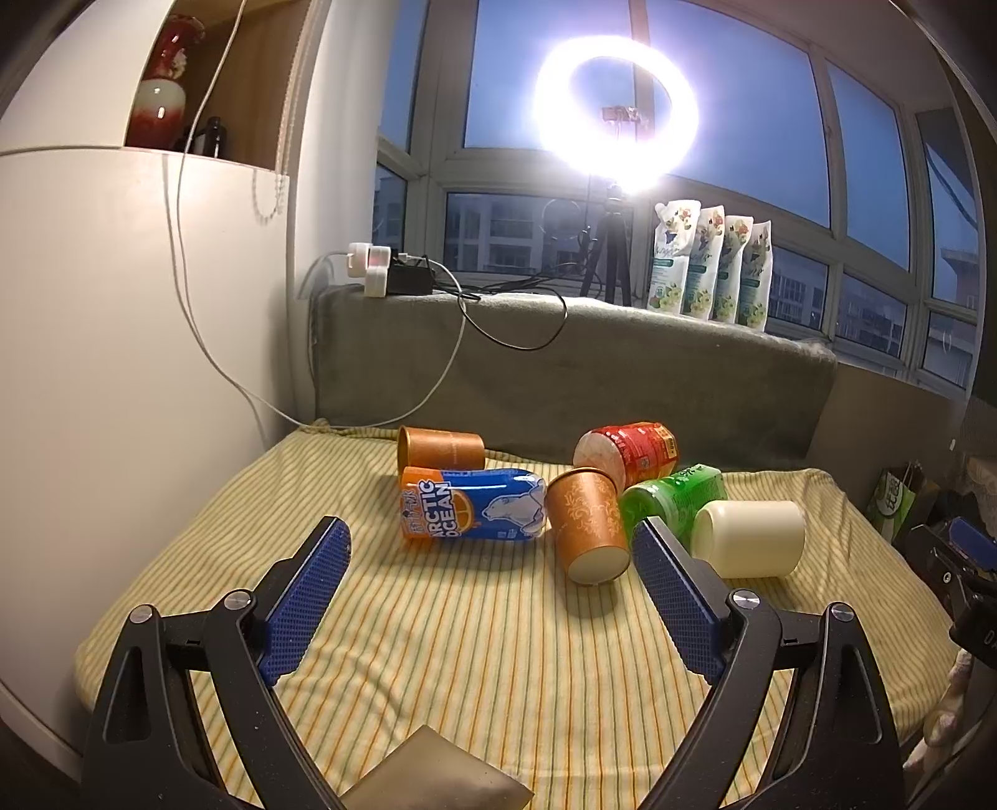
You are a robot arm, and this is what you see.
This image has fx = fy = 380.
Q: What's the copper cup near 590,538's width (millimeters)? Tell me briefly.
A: From the image, the width of the copper cup near 590,538 is estimated at 55 mm.
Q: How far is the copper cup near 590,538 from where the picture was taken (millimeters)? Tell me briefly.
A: The estimated depth of the copper cup near 590,538 from the camera is 270 mm.
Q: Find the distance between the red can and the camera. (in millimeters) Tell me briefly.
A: The range from the camera to the red can is 359 mm.
